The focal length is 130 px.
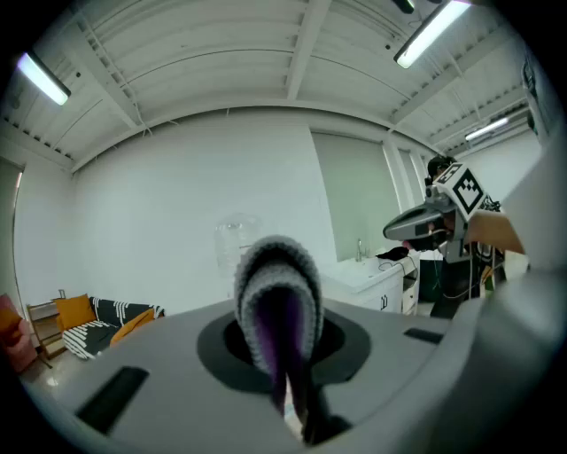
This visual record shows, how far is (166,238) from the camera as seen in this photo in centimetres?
103.6

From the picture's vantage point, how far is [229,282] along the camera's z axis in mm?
678

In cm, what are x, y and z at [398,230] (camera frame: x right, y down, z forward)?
(19.6, 0.6, 18.7)

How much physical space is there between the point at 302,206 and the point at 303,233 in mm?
269

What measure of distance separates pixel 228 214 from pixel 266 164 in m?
0.620

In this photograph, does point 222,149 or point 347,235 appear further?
point 347,235

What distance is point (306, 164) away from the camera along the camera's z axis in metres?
1.345

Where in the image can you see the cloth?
(276, 288)

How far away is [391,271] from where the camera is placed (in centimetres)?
85.9

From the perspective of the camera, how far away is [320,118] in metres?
1.440

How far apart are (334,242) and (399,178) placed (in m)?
1.688

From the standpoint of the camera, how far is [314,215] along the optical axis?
1301 millimetres

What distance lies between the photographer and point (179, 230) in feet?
3.503

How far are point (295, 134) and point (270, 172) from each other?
60.2cm

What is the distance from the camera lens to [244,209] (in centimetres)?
119.3

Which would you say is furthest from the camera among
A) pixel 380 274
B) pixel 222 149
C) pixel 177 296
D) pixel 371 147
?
pixel 371 147

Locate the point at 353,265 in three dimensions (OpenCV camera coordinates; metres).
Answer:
(0.694, 0.386, 1.215)

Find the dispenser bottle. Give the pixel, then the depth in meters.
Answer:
(235, 237), 0.700 meters
